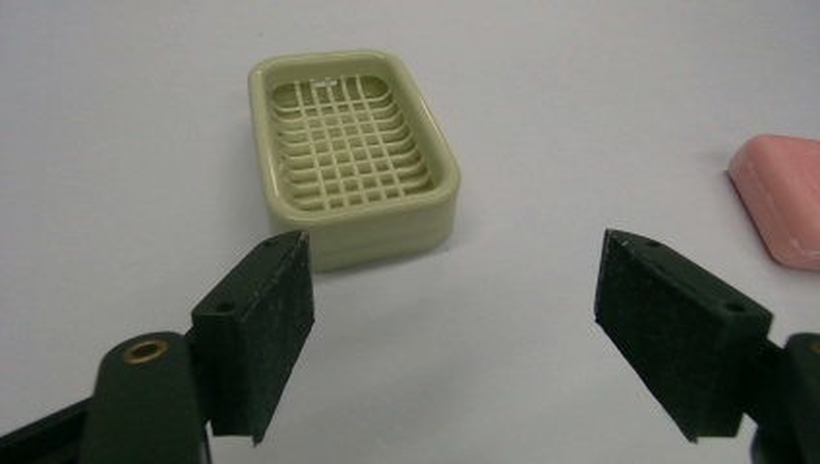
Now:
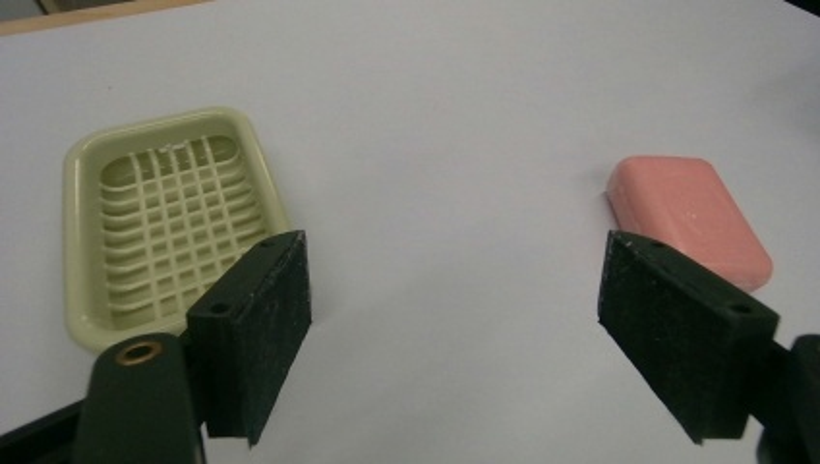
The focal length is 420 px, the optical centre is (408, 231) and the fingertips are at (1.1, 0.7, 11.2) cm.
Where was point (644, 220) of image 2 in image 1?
[778, 192]
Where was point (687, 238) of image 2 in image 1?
out of view
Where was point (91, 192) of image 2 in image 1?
[268, 107]
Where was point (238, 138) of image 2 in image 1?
[395, 81]
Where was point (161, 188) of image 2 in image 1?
[322, 116]
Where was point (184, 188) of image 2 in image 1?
[342, 118]
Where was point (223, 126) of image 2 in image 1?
[378, 68]
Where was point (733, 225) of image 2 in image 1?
out of view
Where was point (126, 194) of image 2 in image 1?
[293, 114]
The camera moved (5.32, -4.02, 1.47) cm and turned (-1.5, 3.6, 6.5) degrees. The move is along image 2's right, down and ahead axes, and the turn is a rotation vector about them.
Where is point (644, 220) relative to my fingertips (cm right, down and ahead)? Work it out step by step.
Match in image 1: (778, 192)
Lens distortion: small
Corrected for the turn = (778, 192) rotated by (1.5, -3.6, -6.5) degrees = (728, 145)
Parallax in x = 728 - 644 = 84 px
Pixels from centre = 728 - 408 = 320 px
Depth = (focal length · move right - pixels from centre · move ahead) / parallax = (420 · 5.32 - 320 · 1.47) / 84 = (2234.4 - 470.4) / 84 = 1764 / 84 = 21.0 cm
Right of the camera = (x - centre x) · depth / focal length = (644 - 408) · 21.0 / 420 = 11.8 cm
Down from the camera = (y - centre y) · depth / focal length = (220 - 231) · 21.0 / 420 = -0.6 cm
From the fingertips = (right, down, depth) - fingertips = (11.8, -0.6, 21.0) - (1.1, 0.7, 11.2) = (10.7, -1.3, 9.8) cm
Between the fingers? no
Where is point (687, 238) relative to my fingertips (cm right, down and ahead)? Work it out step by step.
Match in image 1: out of view, so can't triangulate
Depth ≈ 19.4 cm
Right of the camera = (x - centre x) · depth / focal length = (687 - 408) · 19.4 / 420 = 12.9 cm
Down from the camera = (y - centre y) · depth / focal length = (238 - 231) · 19.4 / 420 = 0.3 cm
From the fingertips = (right, down, depth) - fingertips = (12.9, 0.3, 19.4) - (1.1, 0.7, 11.2) = (11.8, -0.4, 8.2) cm
Between the fingers? no
